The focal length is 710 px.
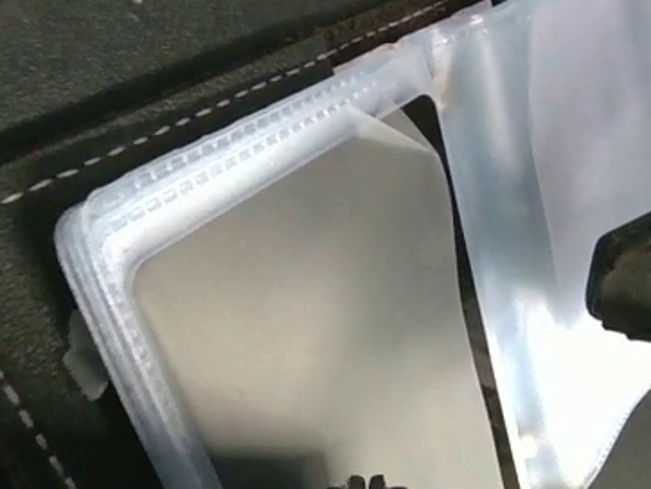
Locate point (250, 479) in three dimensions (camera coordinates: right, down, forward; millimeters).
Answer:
(-9, 29, 86)

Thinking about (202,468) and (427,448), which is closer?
(202,468)

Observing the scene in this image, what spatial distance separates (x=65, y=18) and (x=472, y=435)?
86 mm

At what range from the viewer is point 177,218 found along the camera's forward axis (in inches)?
2.96

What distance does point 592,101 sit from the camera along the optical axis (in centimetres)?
13.3

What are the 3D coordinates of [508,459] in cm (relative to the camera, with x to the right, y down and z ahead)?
(3.3, 3.9, 12.5)

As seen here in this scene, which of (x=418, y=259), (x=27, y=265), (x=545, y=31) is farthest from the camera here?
(x=545, y=31)

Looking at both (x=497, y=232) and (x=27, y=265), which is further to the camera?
(x=497, y=232)

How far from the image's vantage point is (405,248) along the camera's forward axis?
0.325 feet

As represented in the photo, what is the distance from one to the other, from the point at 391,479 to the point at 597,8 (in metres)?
0.094

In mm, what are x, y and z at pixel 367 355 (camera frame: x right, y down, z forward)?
(6, 15, 96)

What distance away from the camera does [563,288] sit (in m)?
0.131

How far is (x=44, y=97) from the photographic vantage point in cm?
7.5

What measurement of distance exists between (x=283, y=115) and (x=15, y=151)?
0.094ft

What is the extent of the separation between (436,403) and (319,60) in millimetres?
54

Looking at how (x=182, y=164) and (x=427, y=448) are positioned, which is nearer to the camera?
(x=182, y=164)

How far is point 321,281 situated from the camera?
89 mm

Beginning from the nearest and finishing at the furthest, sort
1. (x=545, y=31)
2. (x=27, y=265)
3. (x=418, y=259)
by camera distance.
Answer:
(x=27, y=265)
(x=418, y=259)
(x=545, y=31)

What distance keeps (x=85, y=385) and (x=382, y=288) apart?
4.0 centimetres

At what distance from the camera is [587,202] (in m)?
0.136

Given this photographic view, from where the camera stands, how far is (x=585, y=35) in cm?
12.9

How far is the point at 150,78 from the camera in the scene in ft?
0.274
